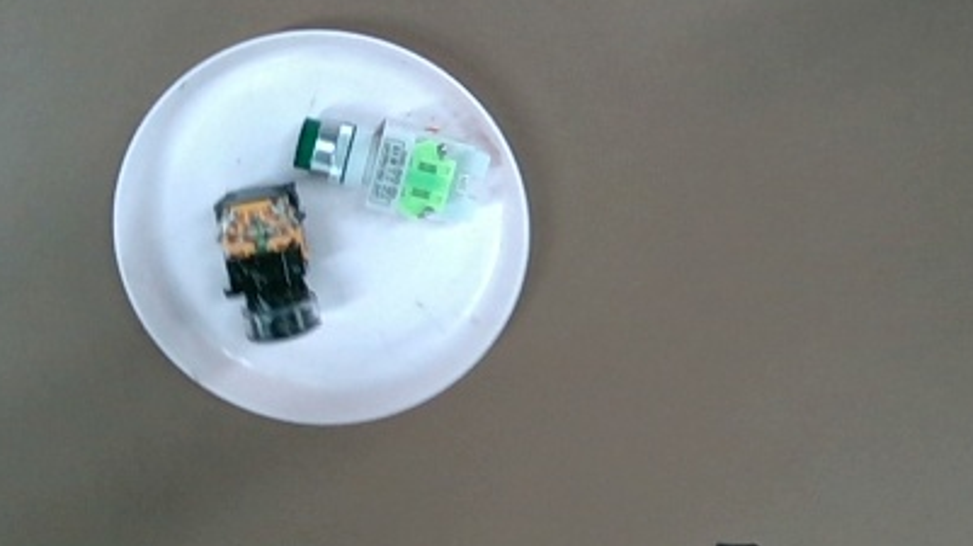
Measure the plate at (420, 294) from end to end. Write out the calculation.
True size ≈ 18.6 cm
Opposite edges: (115, 226), (527, 226)
Size in the image = 527 - 115 = 412 px
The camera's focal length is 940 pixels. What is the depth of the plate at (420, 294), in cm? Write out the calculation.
Depth = focal length × true size / size in the image = 940 × 18.6 / 412 = 42.4 cm
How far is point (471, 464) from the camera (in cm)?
48.0
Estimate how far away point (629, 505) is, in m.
0.49
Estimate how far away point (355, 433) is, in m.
0.47
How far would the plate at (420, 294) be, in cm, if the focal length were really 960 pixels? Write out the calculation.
Depth = focal length × true size / size in the image = 960 × 18.6 / 412 = 43.3 cm
